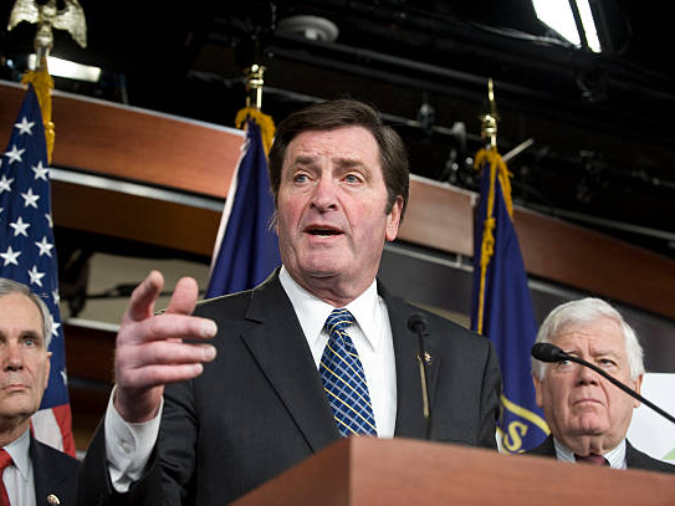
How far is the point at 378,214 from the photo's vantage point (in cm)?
204

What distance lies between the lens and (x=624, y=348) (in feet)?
8.39

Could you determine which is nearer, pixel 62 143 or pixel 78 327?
pixel 62 143

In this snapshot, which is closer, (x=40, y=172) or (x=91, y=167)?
(x=40, y=172)

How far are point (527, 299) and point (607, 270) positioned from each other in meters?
1.54

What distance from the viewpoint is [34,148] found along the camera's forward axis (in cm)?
355

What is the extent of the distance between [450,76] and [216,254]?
219 cm

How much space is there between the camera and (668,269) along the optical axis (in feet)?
19.1

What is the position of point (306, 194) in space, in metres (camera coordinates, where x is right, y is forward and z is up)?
(-0.06, 2.00, 0.12)

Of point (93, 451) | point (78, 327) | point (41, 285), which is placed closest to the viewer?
point (93, 451)

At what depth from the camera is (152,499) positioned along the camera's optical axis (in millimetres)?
1367

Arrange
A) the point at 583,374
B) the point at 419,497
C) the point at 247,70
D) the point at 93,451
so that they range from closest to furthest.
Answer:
the point at 419,497
the point at 93,451
the point at 583,374
the point at 247,70

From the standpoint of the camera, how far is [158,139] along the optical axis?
4.31 m

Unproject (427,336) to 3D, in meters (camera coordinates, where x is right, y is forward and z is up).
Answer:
(0.18, 1.90, -0.16)

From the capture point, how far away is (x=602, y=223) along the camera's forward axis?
23.7 feet

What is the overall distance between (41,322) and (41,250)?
77 cm

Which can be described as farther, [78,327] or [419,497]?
[78,327]

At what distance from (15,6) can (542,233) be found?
116 inches

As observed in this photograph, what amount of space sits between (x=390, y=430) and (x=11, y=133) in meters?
2.45

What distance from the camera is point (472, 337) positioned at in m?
1.95

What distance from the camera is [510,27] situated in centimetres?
524

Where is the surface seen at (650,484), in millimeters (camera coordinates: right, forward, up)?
(344, 1060, -254)

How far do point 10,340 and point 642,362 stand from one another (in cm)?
169
